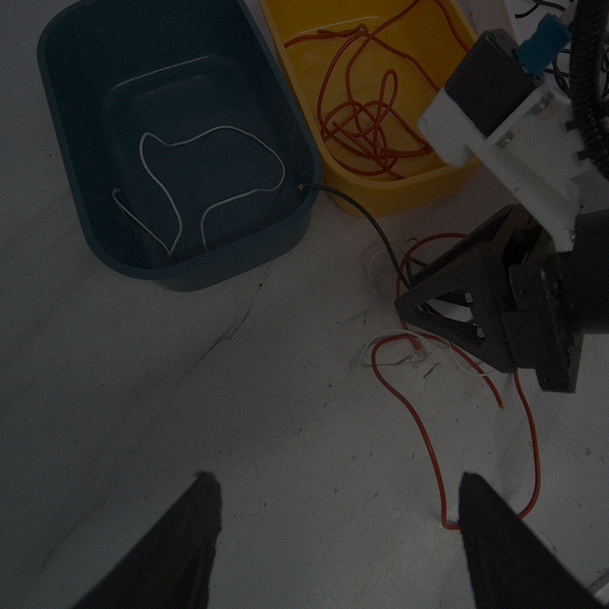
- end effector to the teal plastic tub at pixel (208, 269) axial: 6.3 inches
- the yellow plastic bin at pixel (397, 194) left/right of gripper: Right
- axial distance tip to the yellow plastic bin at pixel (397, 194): 8.0 inches
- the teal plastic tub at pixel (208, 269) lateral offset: Left: 3.6 inches
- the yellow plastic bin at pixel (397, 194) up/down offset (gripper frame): Up: 1.5 inches
